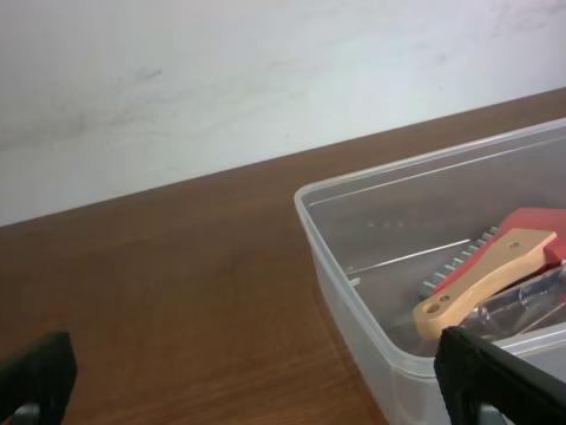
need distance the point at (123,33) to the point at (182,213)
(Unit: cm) 25.8 cm
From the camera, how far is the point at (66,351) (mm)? 88 mm
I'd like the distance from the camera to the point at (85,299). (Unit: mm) 396 mm
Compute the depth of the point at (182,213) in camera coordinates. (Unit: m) 0.526 m
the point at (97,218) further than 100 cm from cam No
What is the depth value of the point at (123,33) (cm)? 50.8 cm
